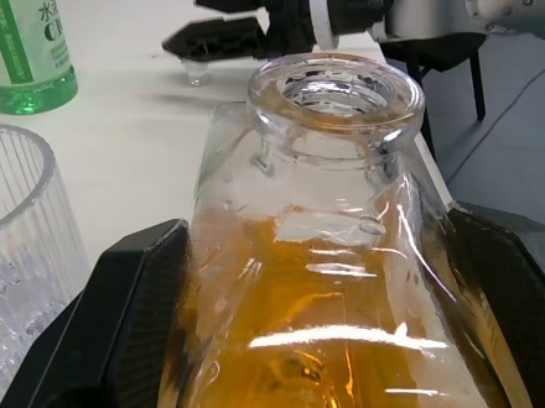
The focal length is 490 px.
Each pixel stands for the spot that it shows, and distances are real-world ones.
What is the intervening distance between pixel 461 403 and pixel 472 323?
0.046 feet

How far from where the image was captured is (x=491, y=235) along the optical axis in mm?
82

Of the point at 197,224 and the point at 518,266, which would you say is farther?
the point at 197,224

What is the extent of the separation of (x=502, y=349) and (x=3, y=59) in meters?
0.347

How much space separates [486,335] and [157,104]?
1.018 feet

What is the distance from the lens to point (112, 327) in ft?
0.215

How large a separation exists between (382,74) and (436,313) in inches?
2.16

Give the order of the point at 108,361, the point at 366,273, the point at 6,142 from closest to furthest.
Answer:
the point at 108,361
the point at 366,273
the point at 6,142

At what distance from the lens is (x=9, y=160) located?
0.165m

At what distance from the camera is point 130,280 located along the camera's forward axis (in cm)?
7.2

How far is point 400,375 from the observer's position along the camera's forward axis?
72 mm

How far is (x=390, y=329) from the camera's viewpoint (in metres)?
0.076

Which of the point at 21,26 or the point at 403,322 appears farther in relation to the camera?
the point at 21,26

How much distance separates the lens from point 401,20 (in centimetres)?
30.8

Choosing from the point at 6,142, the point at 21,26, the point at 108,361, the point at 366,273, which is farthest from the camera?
the point at 21,26

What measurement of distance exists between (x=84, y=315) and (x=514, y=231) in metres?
0.066

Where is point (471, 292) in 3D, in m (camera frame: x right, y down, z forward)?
(0.034, 0.015, 0.085)

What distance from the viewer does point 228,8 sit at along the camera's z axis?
0.339 metres

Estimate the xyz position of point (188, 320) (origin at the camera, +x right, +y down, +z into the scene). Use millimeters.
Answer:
(-14, 19, 81)

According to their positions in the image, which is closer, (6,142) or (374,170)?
(374,170)

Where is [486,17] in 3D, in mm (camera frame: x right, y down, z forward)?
(132, -115, 295)

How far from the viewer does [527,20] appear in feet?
0.961

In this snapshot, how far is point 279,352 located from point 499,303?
0.120ft
